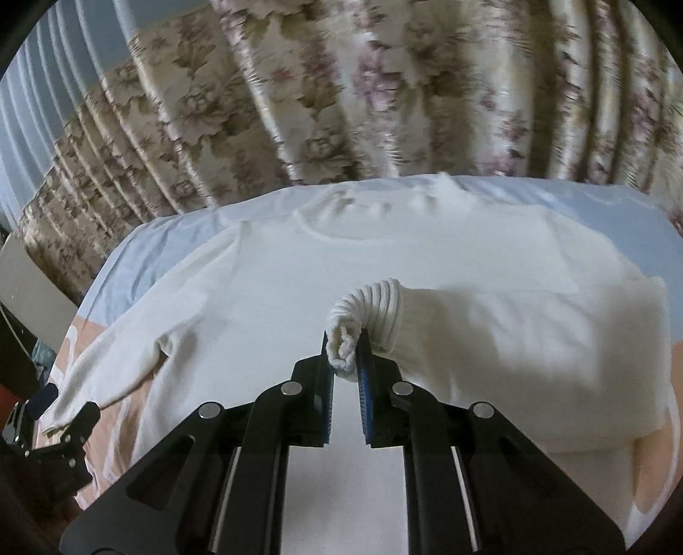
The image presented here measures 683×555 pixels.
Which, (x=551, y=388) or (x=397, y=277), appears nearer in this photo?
(x=551, y=388)

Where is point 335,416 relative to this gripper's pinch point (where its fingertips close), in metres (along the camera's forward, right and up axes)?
(0.017, -0.005, -0.052)

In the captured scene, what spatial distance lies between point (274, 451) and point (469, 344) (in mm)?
142

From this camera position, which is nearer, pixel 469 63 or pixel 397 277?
pixel 397 277

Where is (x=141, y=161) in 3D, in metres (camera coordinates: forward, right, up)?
(0.523, -0.551, 0.308)

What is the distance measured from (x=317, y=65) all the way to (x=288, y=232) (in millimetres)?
382

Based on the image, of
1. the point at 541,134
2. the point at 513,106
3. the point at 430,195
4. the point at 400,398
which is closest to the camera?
the point at 400,398

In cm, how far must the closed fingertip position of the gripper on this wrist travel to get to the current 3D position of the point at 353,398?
4.8

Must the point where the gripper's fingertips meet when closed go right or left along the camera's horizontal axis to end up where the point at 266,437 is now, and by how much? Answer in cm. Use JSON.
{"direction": "left", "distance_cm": 2.0}

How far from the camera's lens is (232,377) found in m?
0.18

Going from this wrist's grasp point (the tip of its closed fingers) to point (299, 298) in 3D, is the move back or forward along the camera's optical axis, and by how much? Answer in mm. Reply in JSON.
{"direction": "forward", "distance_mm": 84}

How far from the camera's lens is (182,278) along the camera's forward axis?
0.902ft

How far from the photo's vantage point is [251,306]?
220 mm

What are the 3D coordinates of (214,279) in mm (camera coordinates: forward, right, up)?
(255, -134, -7)

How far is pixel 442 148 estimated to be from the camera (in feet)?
1.52

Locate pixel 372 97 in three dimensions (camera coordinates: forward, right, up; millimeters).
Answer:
(346, 47, 275)

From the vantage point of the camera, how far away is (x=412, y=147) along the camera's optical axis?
1.309ft

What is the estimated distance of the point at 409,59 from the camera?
0.29 m

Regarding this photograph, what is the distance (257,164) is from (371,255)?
0.50 meters

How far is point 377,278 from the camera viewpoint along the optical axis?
207 millimetres

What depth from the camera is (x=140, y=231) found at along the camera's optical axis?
0.41m

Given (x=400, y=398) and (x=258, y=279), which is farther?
(x=258, y=279)

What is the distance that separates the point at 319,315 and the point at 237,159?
51.1cm

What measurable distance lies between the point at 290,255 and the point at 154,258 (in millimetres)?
256

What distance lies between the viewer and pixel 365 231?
245 mm

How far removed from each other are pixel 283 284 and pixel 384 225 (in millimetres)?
109

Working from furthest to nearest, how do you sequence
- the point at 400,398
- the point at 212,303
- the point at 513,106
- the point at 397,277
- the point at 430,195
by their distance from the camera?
1. the point at 513,106
2. the point at 430,195
3. the point at 212,303
4. the point at 397,277
5. the point at 400,398
